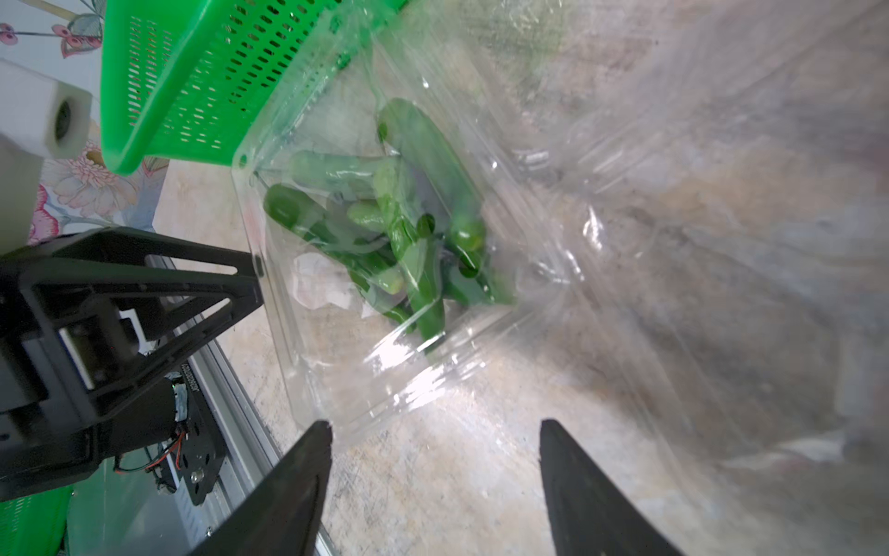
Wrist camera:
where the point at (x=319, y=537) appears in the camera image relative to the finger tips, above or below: below
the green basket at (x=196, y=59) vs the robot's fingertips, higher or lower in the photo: higher
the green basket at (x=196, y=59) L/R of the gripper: left
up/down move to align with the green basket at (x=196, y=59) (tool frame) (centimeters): up by 10.9
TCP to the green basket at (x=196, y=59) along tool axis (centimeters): 15.7
